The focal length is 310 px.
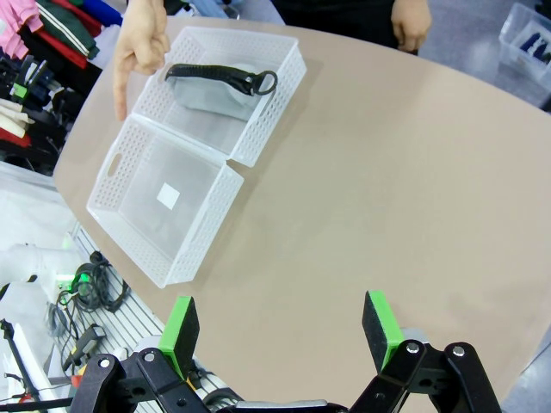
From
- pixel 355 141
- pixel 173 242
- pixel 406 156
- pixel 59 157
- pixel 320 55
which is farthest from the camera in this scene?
pixel 59 157

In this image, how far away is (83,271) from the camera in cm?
82.0

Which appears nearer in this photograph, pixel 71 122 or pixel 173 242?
pixel 173 242

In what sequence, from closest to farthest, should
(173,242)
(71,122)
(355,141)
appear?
(355,141) < (173,242) < (71,122)

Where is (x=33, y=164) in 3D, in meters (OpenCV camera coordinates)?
(-2.160, -0.425, 2.168)

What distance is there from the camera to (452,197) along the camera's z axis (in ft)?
1.182

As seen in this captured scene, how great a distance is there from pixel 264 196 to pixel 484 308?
0.351 meters

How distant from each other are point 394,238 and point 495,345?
0.200 metres

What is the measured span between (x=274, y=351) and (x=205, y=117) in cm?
42.5

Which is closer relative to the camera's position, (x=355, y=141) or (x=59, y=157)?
(x=355, y=141)

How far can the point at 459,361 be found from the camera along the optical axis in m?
0.080

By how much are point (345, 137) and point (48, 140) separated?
9.683 feet

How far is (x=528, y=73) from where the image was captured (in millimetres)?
1041

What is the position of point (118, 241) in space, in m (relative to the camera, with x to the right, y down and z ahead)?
(-0.276, 0.051, 0.501)

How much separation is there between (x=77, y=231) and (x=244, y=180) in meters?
0.763

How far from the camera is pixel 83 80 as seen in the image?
62.73 inches

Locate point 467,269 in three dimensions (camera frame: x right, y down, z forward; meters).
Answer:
(0.240, 0.072, 0.336)

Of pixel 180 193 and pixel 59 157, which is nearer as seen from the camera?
pixel 180 193

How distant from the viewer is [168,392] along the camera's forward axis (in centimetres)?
7.9

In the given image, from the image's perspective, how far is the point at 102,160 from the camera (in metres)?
0.701

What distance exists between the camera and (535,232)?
301 millimetres

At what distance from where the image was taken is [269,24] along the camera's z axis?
548 mm

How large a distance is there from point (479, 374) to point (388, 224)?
332 millimetres
